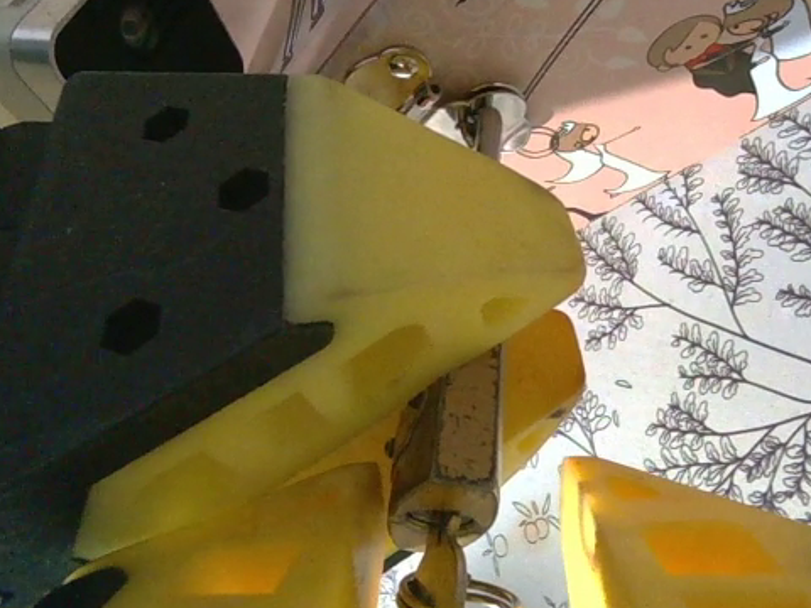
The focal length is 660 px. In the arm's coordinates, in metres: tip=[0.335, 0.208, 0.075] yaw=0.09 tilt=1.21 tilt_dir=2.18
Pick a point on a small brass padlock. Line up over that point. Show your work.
Small brass padlock: at (468, 428)
Going straight down, the gripper lands at: (472, 492)
Gap right in the image ≈ 0.018 m
Gap up in the image ≈ 0.004 m
Image right, in the arm's axes = (cos(yaw), sin(yaw)) = (cos(0.09), sin(0.09)) = (0.996, 0.090)
Image up, in the arm's axes = (-sin(yaw), cos(yaw)) = (-0.090, 0.996)
Move = gap right · image right + gap up · image up = 0.018 · (0.996, 0.090) + 0.004 · (-0.090, 0.996) = (0.018, 0.006) m
New position = tip + move = (0.335, 0.208) + (0.018, 0.006) = (0.353, 0.214) m
Length of the move = √(0.018² + 0.006²) = 0.019 m
Lined up before moving (within 0.02 m)? 0.019 < 0.02, so yes
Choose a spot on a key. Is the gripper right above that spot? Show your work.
Key: at (446, 591)
Going straight down, the gripper lands at: (472, 492)
Gap right in the image ≈ 0.004 m
Gap up in the image ≈ -0.012 m
Image right, in the arm's axes = (cos(yaw), sin(yaw)) = (cos(0.09), sin(0.09)) = (0.996, 0.090)
Image up, in the arm's axes = (-sin(yaw), cos(yaw)) = (-0.090, 0.996)
Move = gap right · image right + gap up · image up = 0.004 · (0.996, 0.090) + (-0.012) · (-0.090, 0.996) = (0.005, -0.012) m
New position = tip + move = (0.335, 0.208) + (0.005, -0.012) = (0.340, 0.196) m
Length of the move = √(0.005² + (-0.012)²) = 0.013 m
Lined up (within 0.02 m)? 0.013 < 0.02, so yes
